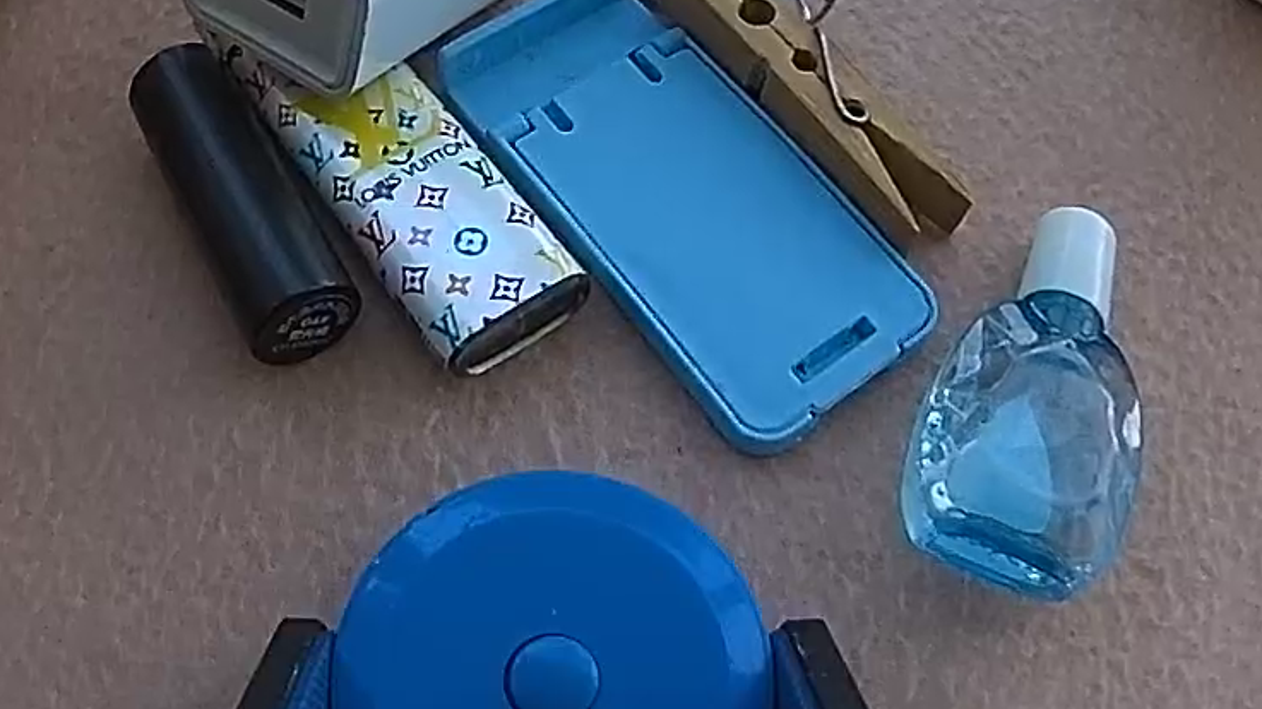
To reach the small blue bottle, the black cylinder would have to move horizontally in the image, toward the right.
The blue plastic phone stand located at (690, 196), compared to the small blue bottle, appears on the left side in the image.
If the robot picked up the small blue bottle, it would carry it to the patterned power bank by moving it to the left in the frame.
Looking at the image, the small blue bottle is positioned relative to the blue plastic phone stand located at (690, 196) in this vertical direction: down.
